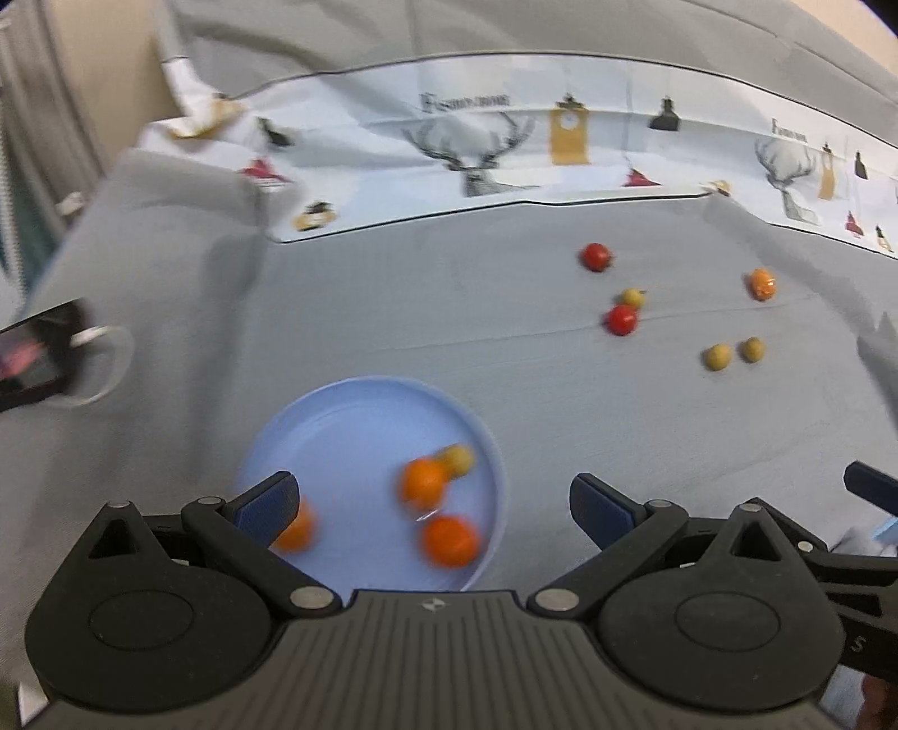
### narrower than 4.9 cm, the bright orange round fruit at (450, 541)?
Yes.

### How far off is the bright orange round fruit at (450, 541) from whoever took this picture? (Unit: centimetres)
Approximately 25.4 cm.

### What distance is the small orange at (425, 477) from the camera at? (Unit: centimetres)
Approximately 27.6 cm.

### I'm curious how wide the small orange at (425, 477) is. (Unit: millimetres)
Approximately 31 mm.

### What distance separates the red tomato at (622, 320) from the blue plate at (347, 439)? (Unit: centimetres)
Approximately 27.7 cm.

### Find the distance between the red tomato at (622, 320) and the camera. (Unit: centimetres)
Approximately 37.8 cm.

